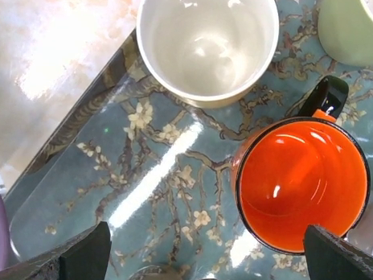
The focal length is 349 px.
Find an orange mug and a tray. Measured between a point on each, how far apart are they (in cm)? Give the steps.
Orange mug: pixel (301, 182), depth ~ 30.6 cm
Tray: pixel (141, 174), depth ~ 30.6 cm
Difference across the image ~ 14.1 cm
Depth difference = 30.6 - 30.6 = 0.0 cm
Total distance = sqrt(difference across the image**2 + depth difference**2) = sqrt(14.1**2 + 0.0**2) = 14.1 cm
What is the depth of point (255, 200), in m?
0.305
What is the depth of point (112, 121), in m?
0.302
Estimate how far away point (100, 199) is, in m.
0.310
